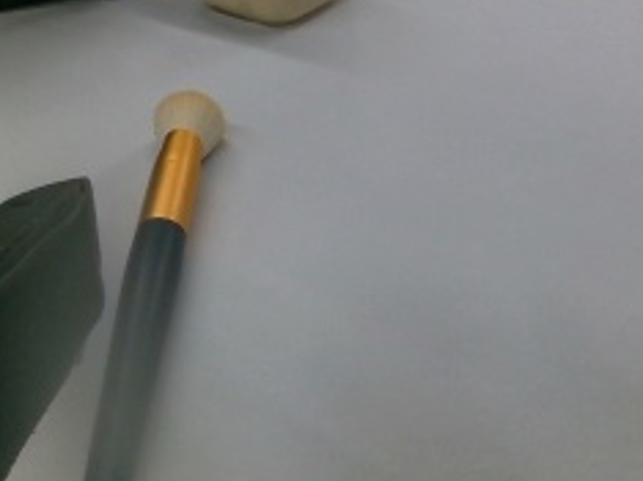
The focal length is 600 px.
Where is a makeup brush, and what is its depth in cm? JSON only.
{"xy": [188, 114], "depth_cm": 23.7}
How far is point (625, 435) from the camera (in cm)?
15.0
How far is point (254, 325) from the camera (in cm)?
18.2
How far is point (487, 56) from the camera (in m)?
0.317
